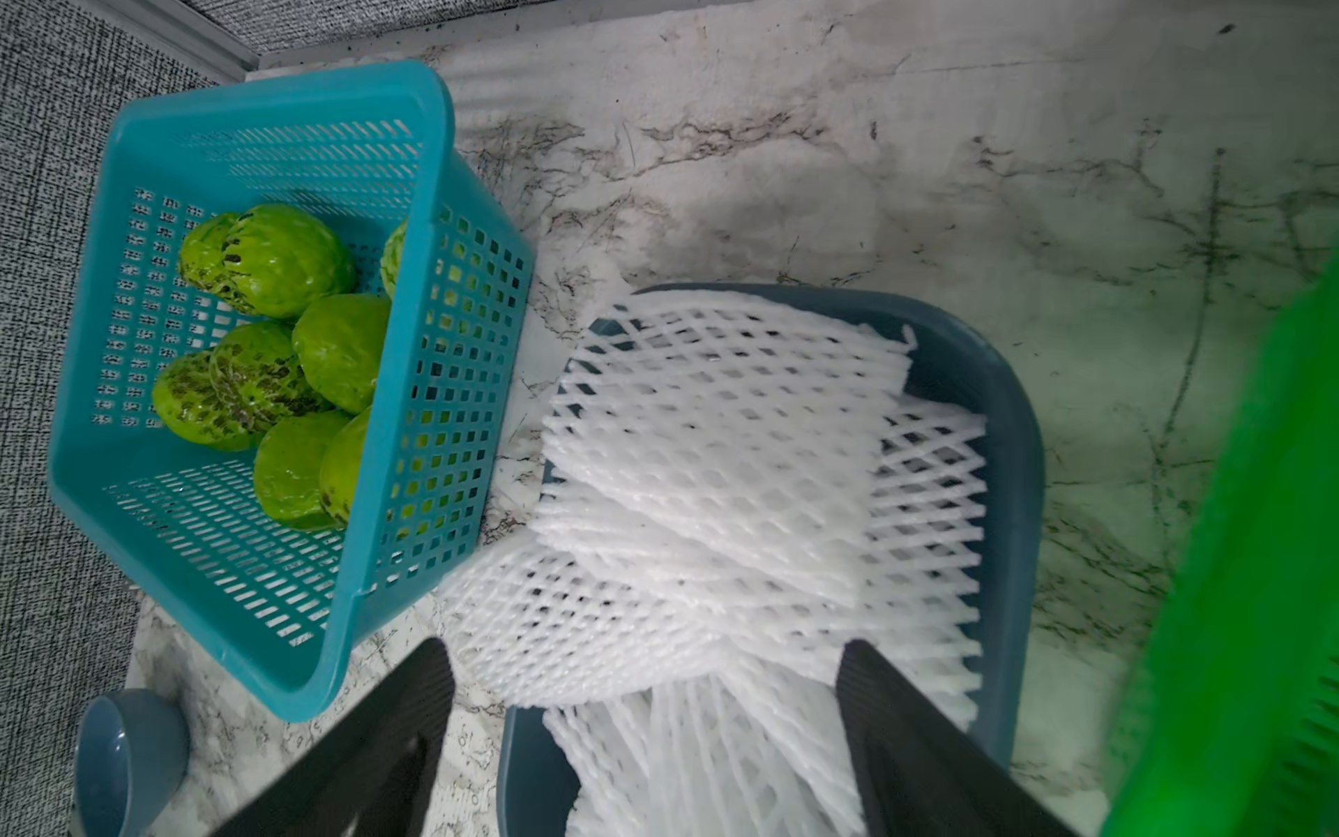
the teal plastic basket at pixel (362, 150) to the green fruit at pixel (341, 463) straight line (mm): 157
